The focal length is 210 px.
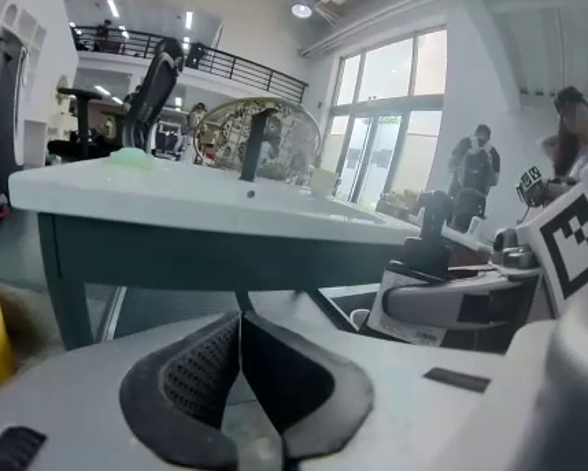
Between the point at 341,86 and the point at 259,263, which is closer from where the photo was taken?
the point at 259,263

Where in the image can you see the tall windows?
[388,136]

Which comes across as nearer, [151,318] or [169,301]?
[151,318]

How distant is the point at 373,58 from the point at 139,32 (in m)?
6.210

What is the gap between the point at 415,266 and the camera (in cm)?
18.8

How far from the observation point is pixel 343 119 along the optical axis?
516.3 centimetres

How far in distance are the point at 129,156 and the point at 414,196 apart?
378.3 centimetres

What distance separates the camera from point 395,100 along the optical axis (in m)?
3.978

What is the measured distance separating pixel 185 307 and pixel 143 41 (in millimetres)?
6708

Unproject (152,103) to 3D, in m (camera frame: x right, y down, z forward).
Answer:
(-0.771, -0.760, 0.850)

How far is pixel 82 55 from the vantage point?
219.8cm

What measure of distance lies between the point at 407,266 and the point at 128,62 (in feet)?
21.239

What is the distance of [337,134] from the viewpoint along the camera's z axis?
5.342m

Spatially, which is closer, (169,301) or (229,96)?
(169,301)

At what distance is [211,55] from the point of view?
160.51 inches

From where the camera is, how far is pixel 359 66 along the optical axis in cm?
455.5

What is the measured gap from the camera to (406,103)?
3803mm

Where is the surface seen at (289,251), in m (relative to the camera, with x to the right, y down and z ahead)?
(-0.005, 0.019, 0.249)
